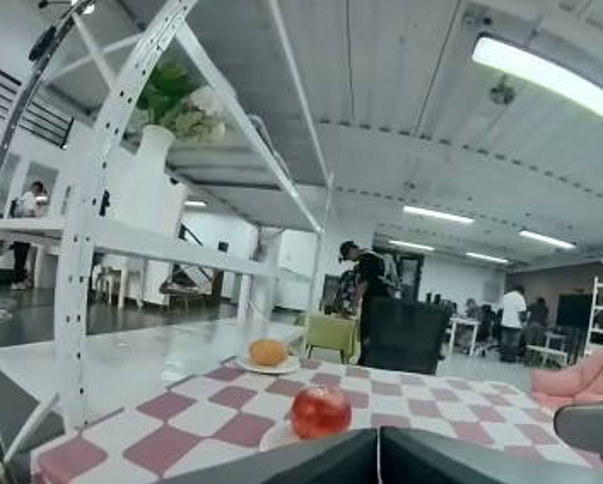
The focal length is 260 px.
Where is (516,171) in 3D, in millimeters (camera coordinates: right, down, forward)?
(2579, -1059, 2566)

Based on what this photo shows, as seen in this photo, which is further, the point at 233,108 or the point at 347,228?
the point at 347,228

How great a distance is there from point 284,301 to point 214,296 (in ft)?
5.201

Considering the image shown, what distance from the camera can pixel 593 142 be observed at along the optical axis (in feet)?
5.238

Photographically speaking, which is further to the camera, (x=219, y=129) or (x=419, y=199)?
(x=419, y=199)

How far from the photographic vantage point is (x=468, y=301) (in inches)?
172.86

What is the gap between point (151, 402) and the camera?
0.342 metres

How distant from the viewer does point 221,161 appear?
3.899ft

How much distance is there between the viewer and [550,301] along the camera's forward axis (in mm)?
3791

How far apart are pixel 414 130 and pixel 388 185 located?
1607mm

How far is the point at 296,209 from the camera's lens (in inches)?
62.96

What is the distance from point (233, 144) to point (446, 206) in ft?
14.776

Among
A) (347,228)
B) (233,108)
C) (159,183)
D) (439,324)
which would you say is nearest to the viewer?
(159,183)

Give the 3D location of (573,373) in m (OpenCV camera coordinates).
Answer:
(1.923, 0.860, 1.011)

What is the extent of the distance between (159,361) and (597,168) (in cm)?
421.3

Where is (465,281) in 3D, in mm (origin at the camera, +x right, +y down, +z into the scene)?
(3401, 705, 4640)

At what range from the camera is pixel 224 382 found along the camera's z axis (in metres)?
0.464

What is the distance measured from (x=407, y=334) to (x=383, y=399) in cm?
112.6

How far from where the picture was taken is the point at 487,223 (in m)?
4.279

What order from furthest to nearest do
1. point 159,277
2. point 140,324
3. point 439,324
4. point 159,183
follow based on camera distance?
point 159,277 > point 140,324 > point 439,324 > point 159,183

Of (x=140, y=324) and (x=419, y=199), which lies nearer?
(x=140, y=324)

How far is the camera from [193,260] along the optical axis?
0.663 metres

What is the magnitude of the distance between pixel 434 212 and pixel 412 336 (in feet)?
10.286
